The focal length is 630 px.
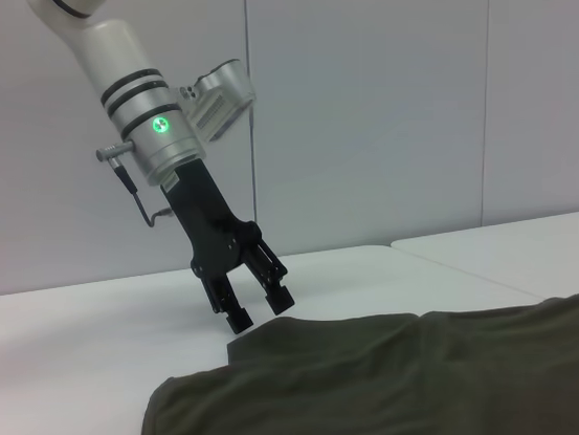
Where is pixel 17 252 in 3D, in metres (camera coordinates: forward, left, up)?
(0.753, 0.322, -0.041)

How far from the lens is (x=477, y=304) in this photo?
25.88 inches

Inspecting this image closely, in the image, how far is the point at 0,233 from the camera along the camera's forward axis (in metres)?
0.742

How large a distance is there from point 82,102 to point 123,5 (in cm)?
12.4

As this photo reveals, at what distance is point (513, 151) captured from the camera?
1.050m

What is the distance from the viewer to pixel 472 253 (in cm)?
87.2

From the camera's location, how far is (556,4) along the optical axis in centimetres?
102.7

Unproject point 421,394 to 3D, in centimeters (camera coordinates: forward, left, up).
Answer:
(43.9, -9.1, -12.2)

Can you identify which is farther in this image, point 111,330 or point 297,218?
point 297,218

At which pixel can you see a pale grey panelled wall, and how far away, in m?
[379, 92], 0.925 m

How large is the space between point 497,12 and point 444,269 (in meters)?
0.442

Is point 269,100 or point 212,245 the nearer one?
point 212,245

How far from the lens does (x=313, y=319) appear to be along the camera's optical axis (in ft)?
2.076

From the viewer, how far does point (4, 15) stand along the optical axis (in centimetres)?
70.3

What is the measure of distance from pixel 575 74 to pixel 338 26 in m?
0.451

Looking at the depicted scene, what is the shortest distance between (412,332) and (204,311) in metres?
0.231

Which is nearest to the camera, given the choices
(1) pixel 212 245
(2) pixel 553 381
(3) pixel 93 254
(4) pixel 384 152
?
(2) pixel 553 381

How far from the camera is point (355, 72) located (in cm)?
90.2
